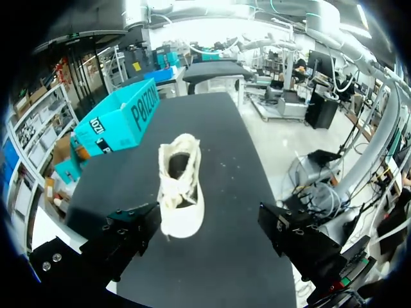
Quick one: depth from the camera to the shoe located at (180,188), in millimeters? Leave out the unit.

231

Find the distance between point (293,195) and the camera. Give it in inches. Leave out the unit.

34.8

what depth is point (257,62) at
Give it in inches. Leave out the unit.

122.6

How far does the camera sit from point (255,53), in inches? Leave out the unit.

116.0

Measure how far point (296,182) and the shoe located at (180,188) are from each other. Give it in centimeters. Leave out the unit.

100.8

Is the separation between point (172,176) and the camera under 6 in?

no

